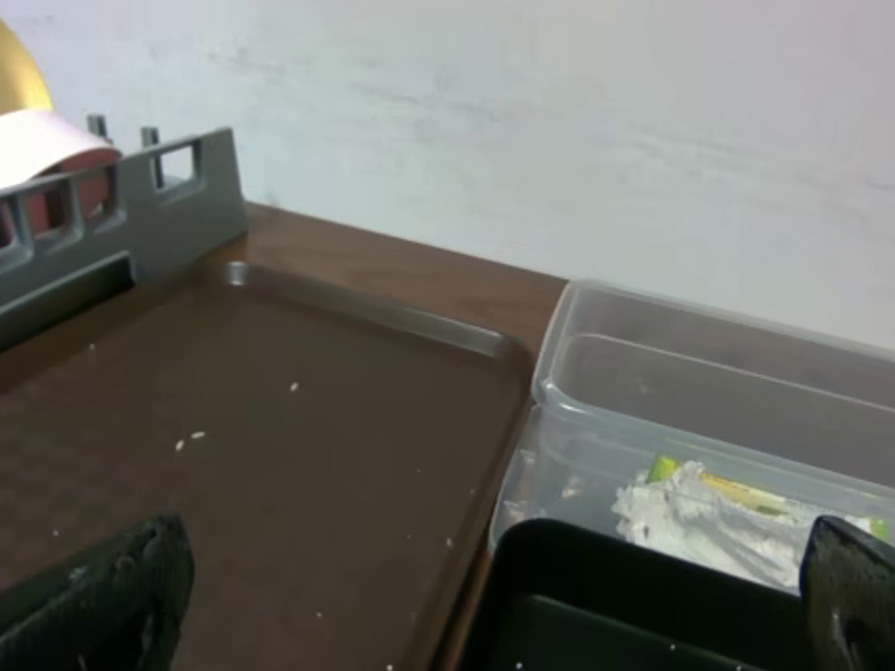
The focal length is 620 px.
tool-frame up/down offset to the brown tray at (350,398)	down by 12.5cm
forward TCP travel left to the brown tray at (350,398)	27.1cm
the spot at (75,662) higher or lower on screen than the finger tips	lower
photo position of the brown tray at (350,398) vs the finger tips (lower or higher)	higher
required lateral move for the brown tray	left
